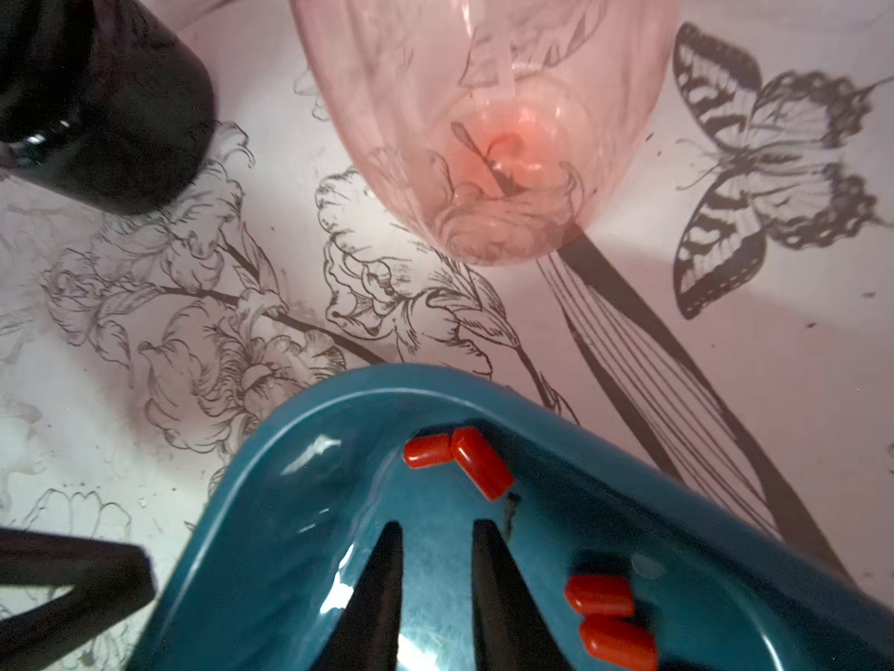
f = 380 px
<question>Which way is the blue tray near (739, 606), left or right of the gripper jaws?</question>
<answer>My answer: right.</answer>
<question>Estimate depth: the blue tray.</question>
<answer>It's about 10.6 cm away.</answer>
<question>Up or down, and how much, to bring the fingers in line with the blue tray in the wrist camera picture?</question>
<answer>2.5 cm down in the tool frame.</answer>
